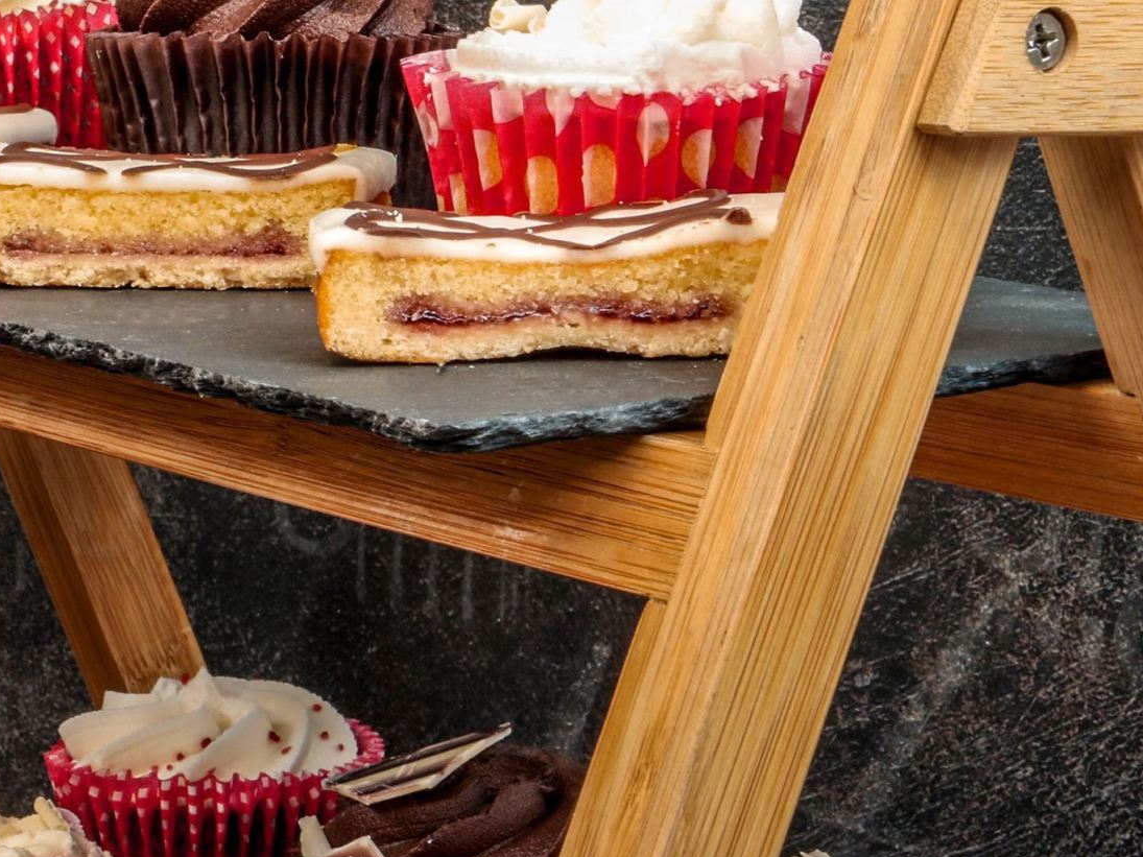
Q1. Give me the depth of the cupcake at (621, 89). (in centimetres) Digits only.
A1. 47.9

Q2. How far apart are the chocolate frosted cupcake at (270, 40) and the brown paper cupcake liner at (261, 96) in real space, point to point in centimetres? Digits only.
A2. 1.3

Q3. Of the two, the white icing topping at (564, 228) and the chocolate frosted cupcake at (270, 40), which is closest to the camera?
A3. white icing topping

Q4. I want to know how far the surface at (597, 355) is from the camera. (in centimetres) Digits only.
A4. 45.1

Q5. What depth would a depth sensor at the camera report for the red polka dot cupcake liner at (600, 140) in centimetres? Digits only.
A5. 48.6

Q6. Is it the case that the wooden joint block lies farther from the camera than the brown paper cupcake liner at (261, 96)?
A6. no

Q7. Estimate depth: the surface at (638, 50). (in centimetres) Digits only.
A7. 47.9

